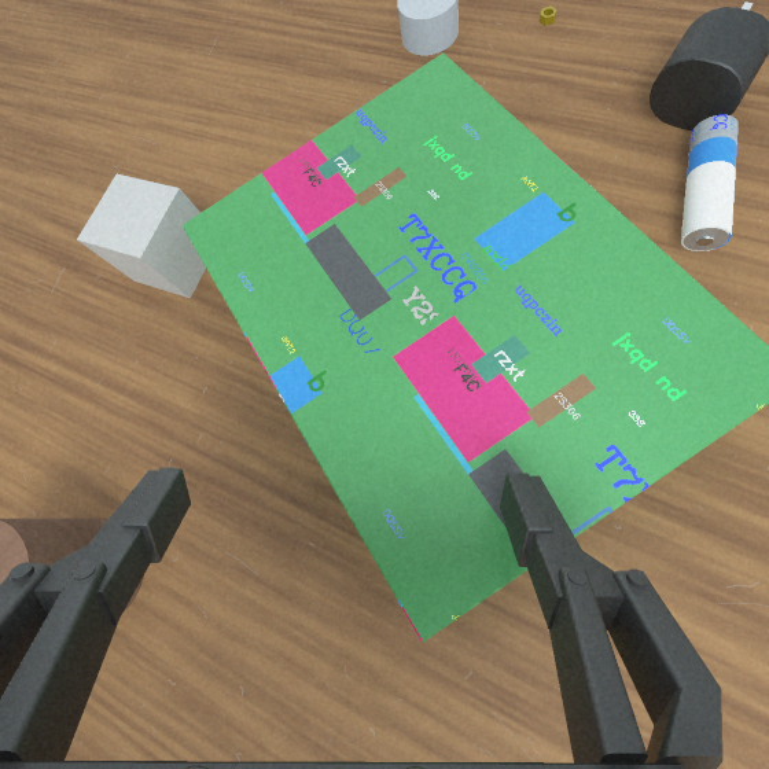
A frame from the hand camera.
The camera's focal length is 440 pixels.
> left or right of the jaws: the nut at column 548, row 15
Right
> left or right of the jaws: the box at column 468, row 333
Right
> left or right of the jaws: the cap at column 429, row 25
Right
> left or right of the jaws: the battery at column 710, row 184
Right
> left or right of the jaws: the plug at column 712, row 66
Right
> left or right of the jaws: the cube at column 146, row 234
Left
